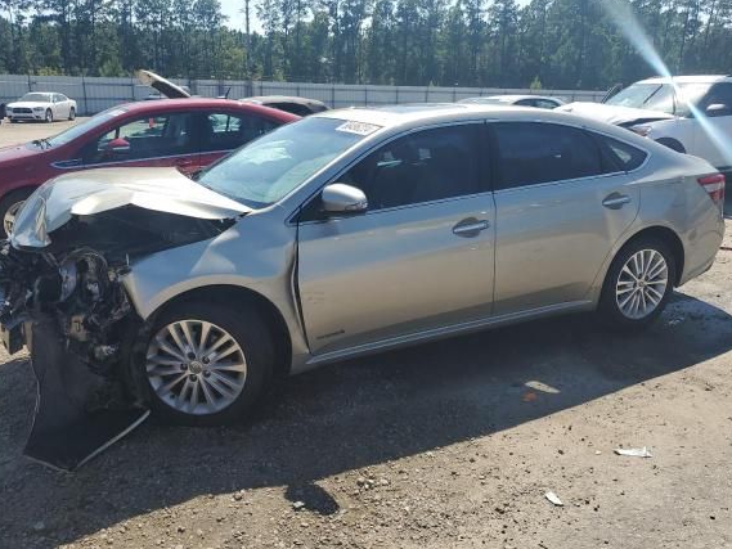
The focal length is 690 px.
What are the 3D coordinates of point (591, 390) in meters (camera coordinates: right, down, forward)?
(1.41, 0.73, 4.31)

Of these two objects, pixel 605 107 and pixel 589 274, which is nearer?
pixel 589 274

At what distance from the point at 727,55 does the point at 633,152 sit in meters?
82.3

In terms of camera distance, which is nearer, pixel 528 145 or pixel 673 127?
pixel 528 145

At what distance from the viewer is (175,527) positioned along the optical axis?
298 centimetres

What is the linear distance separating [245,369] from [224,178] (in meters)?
1.46

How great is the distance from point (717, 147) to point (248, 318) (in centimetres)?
901

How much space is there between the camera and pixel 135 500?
10.4 ft

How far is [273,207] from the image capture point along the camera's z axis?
3.83 m

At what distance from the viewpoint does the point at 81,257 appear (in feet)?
11.8

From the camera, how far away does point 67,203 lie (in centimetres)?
380

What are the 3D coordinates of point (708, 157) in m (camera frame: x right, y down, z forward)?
(5.05, -1.73, 10.15)

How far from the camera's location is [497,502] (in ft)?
10.4

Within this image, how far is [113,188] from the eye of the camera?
4.00m

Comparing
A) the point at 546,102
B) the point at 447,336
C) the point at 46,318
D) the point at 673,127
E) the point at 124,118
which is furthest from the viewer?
the point at 546,102

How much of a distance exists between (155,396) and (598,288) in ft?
10.0

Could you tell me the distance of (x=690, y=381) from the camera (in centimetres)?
443

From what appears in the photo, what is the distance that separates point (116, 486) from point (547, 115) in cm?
352

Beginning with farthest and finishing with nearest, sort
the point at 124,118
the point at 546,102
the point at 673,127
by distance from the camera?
the point at 546,102, the point at 673,127, the point at 124,118

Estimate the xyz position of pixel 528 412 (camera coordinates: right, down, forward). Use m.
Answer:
(0.95, 0.81, 4.03)

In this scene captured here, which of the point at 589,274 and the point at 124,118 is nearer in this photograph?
the point at 589,274

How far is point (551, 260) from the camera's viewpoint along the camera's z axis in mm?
4535

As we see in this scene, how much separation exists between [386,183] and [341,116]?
2.93 feet
